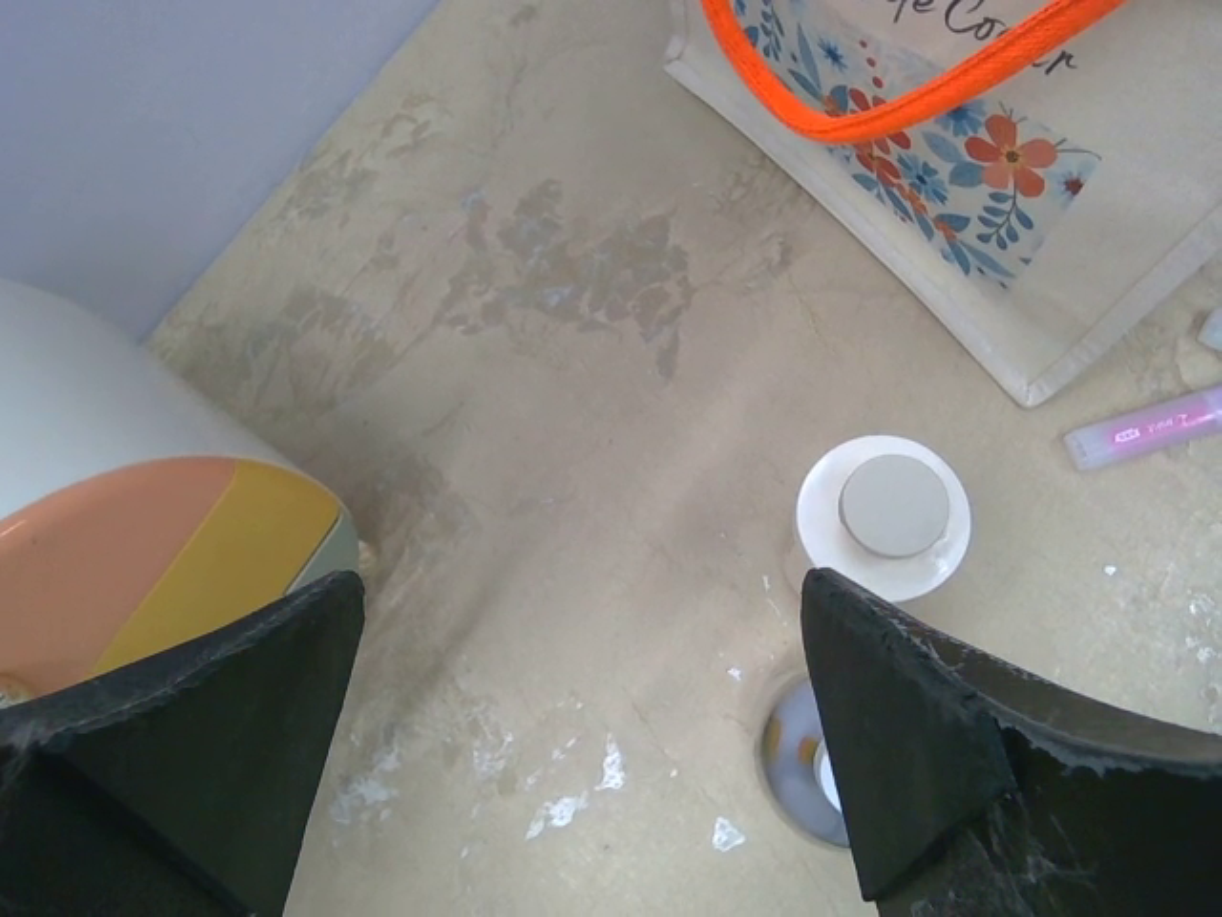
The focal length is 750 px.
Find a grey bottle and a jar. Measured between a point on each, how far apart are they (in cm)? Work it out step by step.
Grey bottle: pixel (802, 755), depth ≈ 28.1 cm
Jar: pixel (883, 512), depth ≈ 27.9 cm
Difference in the image plane ≈ 9.7 cm
Depth difference = 28.1 - 27.9 = 0.2 cm
Total distance = sqrt(difference in the image plane^2 + depth difference^2) = sqrt(9.7^2 + 0.2^2) = 9.7 cm
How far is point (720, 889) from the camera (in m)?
0.393
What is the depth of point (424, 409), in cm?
49.1
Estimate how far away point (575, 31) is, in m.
0.547
